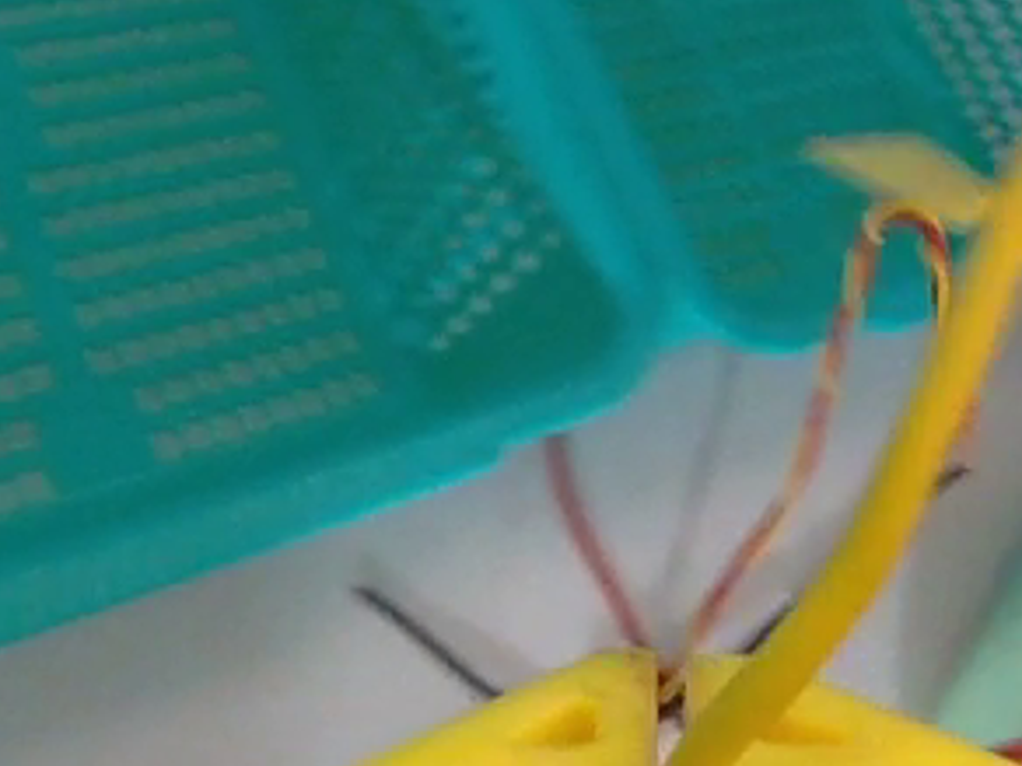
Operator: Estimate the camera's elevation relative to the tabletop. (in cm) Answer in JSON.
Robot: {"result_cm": 40.8}
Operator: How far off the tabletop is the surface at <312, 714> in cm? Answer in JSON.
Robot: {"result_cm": 0.0}
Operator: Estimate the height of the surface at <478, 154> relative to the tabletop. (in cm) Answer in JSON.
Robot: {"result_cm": 7.6}
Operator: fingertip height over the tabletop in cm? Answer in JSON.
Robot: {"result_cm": 31.9}
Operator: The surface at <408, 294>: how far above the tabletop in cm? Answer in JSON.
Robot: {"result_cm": 1.9}
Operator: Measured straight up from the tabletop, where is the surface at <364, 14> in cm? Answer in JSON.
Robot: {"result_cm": 5.2}
